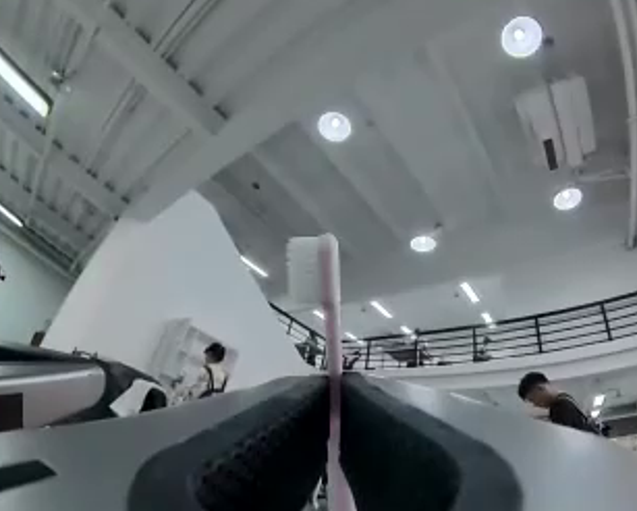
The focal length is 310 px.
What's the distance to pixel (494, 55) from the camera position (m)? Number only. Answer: 3.64
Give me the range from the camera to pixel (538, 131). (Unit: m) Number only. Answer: 3.82
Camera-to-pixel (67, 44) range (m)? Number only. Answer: 1.64
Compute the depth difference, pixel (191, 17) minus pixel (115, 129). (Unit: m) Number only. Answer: -0.84
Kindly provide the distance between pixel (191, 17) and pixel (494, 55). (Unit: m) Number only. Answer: 4.31
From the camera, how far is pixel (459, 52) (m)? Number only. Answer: 3.79
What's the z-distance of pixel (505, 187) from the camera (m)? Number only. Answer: 5.59
